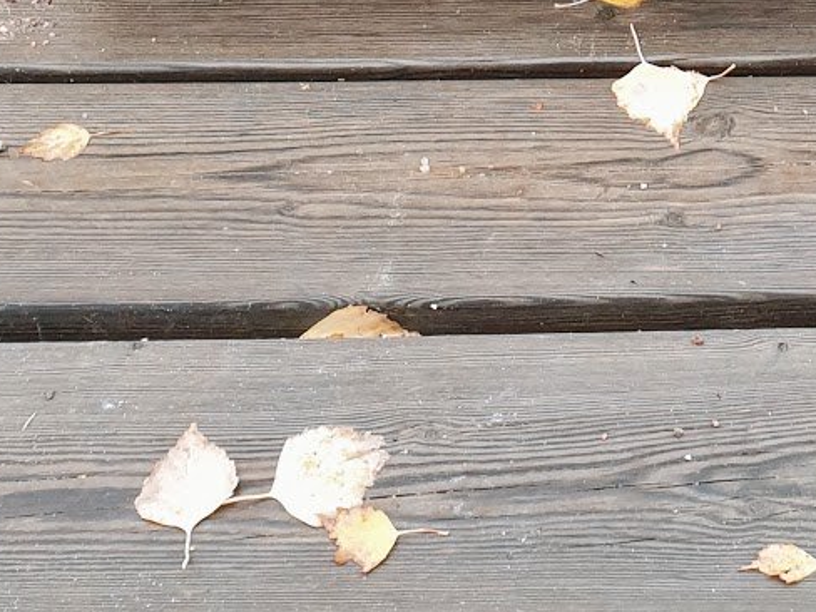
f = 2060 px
Which is closer to where the photo was taken from, the leaf on table seen at (188, 485) or the spot at (647, 106)?
leaf on table seen at (188, 485)
How much distance lies between the leaf on table seen at (188, 485) and the spot at (258, 27), point to point? Report lengths in mm. Number only.
276
Tell me the distance between the spot at (303, 362) and the spot at (647, 106). Report lengths in mm. Number only.
215
